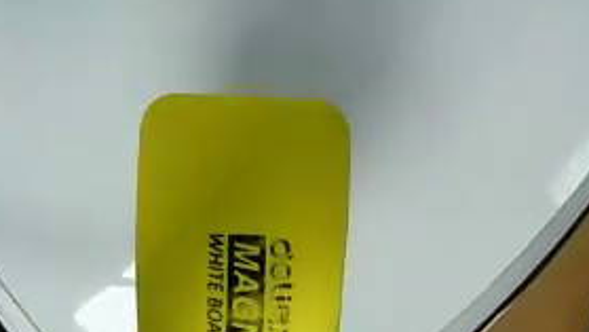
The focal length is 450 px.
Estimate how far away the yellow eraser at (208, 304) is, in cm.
9.4
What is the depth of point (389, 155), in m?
0.23
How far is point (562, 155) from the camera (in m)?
0.23
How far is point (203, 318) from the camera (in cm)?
8.7
